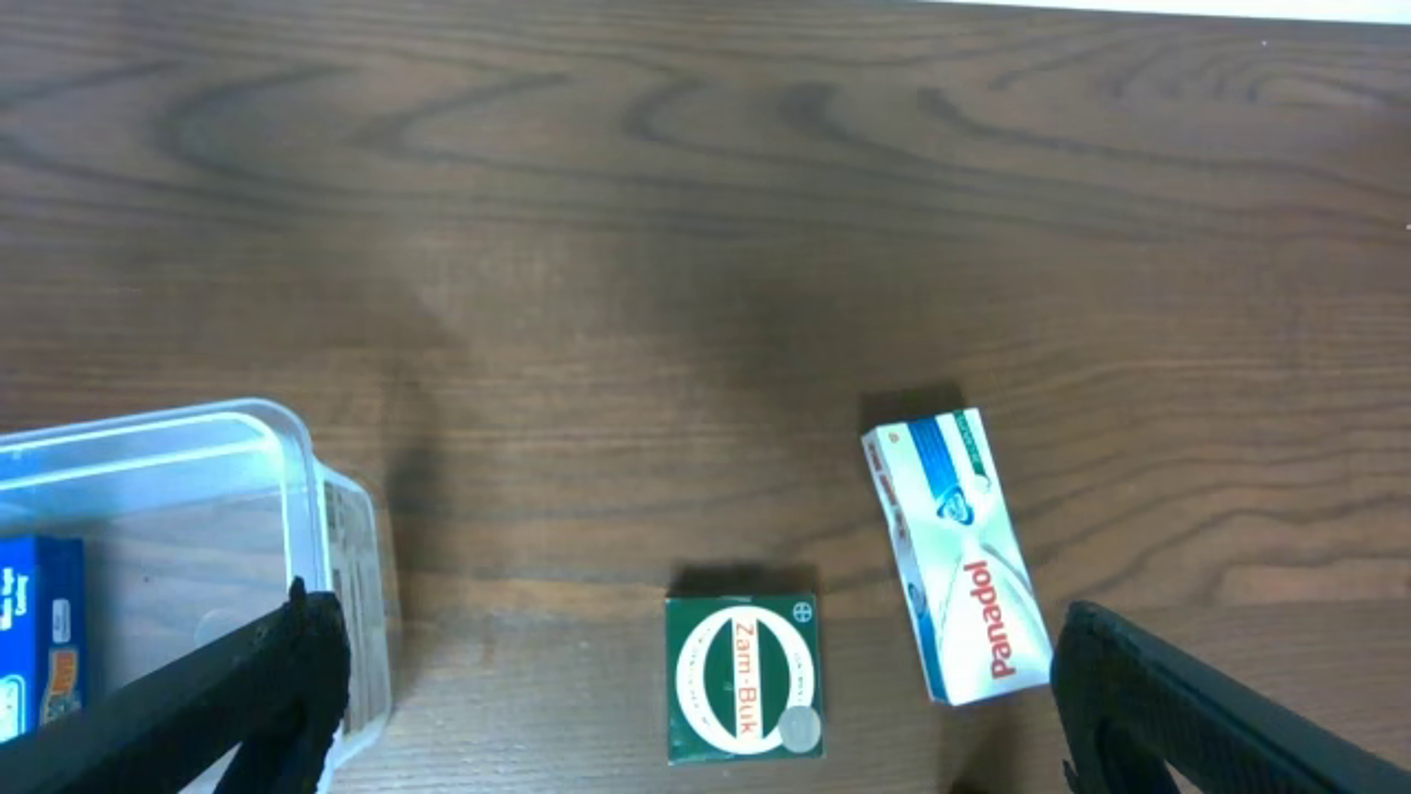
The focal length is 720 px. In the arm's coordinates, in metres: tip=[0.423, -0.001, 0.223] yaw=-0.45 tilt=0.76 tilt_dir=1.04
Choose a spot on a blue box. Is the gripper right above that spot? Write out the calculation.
Blue box: pixel (40, 561)
Spot straight below the gripper: (660, 642)
Offset right in the image ~ -0.238 m
Offset up in the image ~ 0.027 m
Image right, in the arm's axes = (cos(yaw), sin(yaw)) = (cos(-0.45), sin(-0.45)) = (0.900, -0.435)
Image up, in the arm's axes = (-sin(yaw), cos(yaw)) = (0.435, 0.900)
Move = offset right * image right + offset up * image up = -0.238 * (0.900, -0.435) + 0.027 * (0.435, 0.900) = (-0.202, 0.128) m
Target = tip + move = (0.423, -0.001) + (-0.202, 0.128) = (0.221, 0.127) m
Distance to move = sqrt((-0.202)**2 + 0.128**2) = 0.239 m
Lined up (within 0.02 m)? 0.239 >= 0.02, so no
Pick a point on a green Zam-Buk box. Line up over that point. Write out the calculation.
Green Zam-Buk box: pixel (741, 638)
Spot straight below the gripper: (660, 642)
Offset right in the image ~ 0.032 m
Offset up in the image ~ 0.002 m
Image right, in the arm's axes = (cos(yaw), sin(yaw)) = (cos(-0.45), sin(-0.45)) = (0.900, -0.435)
Image up, in the arm's axes = (-sin(yaw), cos(yaw)) = (0.435, 0.900)
Move = offset right * image right + offset up * image up = 0.032 * (0.900, -0.435) + 0.002 * (0.435, 0.900) = (0.030, -0.012) m
Target = tip + move = (0.423, -0.001) + (0.030, -0.012) = (0.453, -0.013) m
Distance to move = sqrt(0.030**2 + (-0.012)**2) = 0.032 m
Lined up before the move (within 0.02 m)? 0.032 >= 0.02, so no
